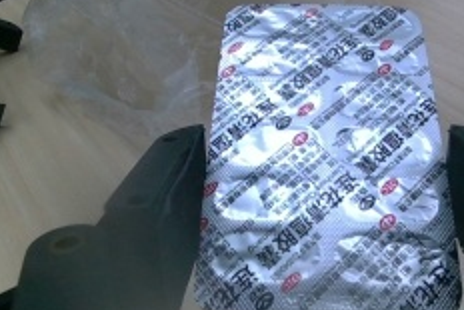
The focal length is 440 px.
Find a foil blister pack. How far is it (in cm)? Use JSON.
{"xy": [327, 243], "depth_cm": 8.3}
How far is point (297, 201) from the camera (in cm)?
8.7
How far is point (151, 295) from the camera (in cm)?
7.1
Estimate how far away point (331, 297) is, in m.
0.080
